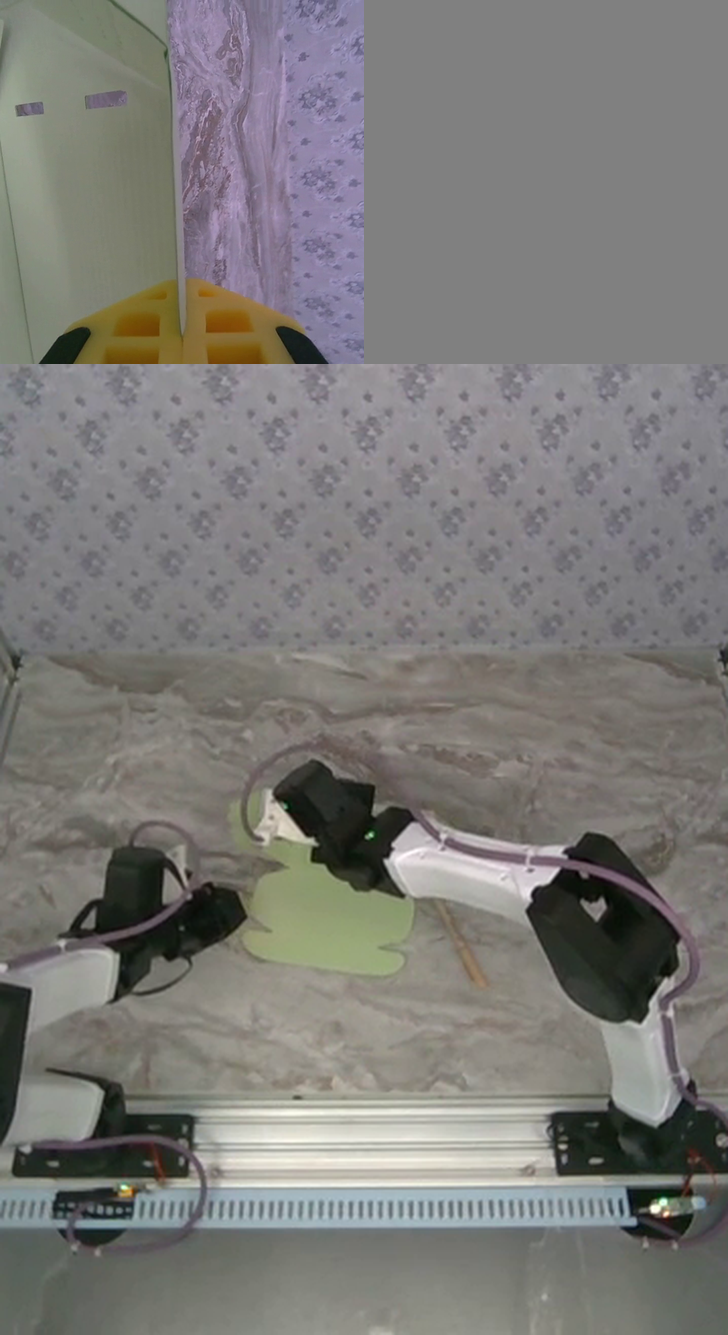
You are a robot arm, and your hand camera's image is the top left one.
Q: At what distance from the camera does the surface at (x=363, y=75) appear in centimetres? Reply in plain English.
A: Depth: 36.2 cm.
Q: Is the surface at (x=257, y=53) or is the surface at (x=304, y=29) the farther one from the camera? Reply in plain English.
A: I think the surface at (x=304, y=29).
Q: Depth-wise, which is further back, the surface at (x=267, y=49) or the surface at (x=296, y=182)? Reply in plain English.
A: That's the surface at (x=296, y=182).
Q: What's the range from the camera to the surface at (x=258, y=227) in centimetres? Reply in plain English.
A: Maybe 37.3 cm.
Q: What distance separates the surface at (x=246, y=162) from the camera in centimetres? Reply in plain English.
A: The depth is 33.2 cm.
